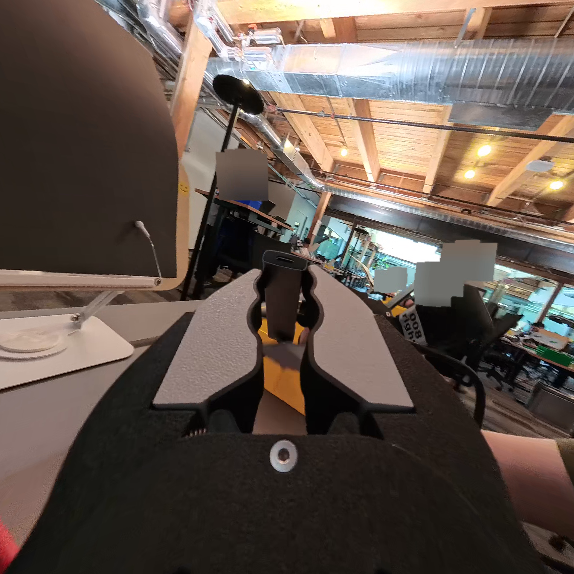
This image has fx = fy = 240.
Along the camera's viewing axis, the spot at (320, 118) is 4632 mm out.
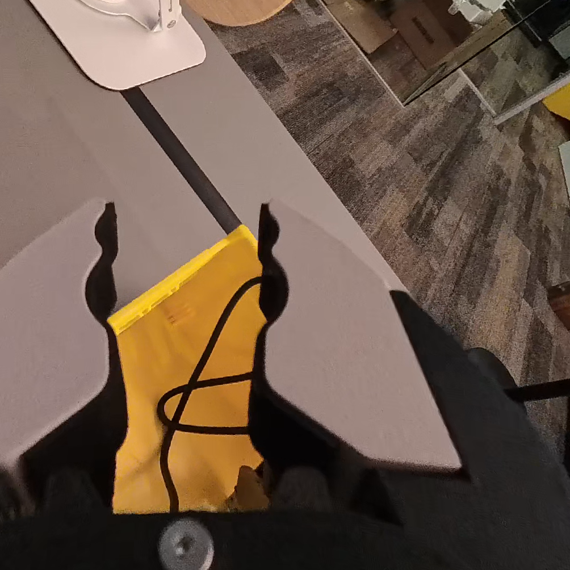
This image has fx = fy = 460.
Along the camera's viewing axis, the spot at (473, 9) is 2860 mm out.
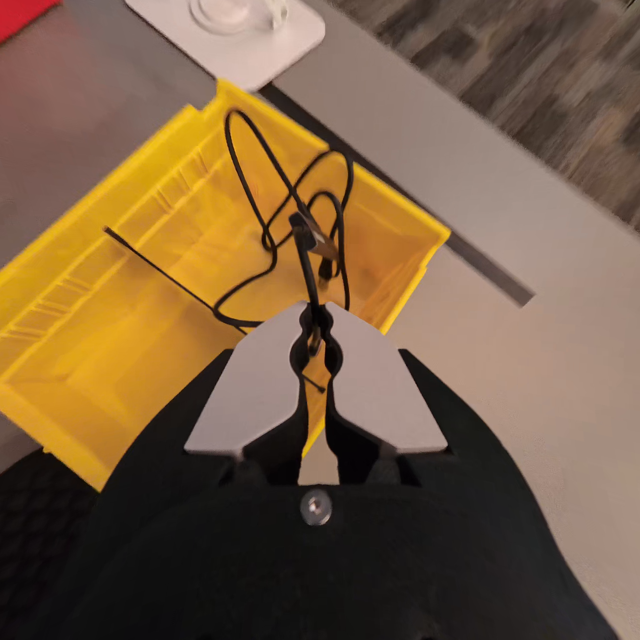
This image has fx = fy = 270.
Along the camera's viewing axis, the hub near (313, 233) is 133 mm out.
